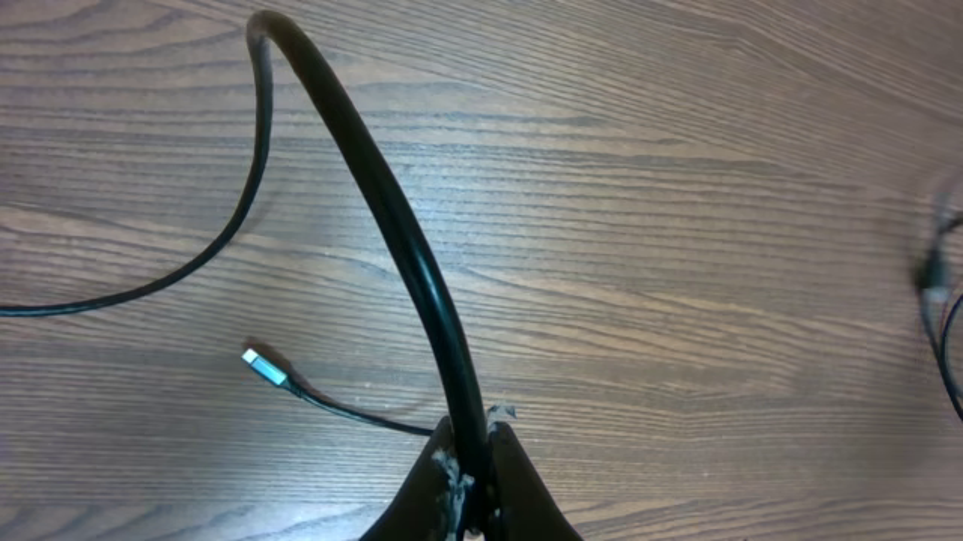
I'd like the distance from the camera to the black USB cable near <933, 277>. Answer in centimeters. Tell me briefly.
Maybe 46.5 cm.
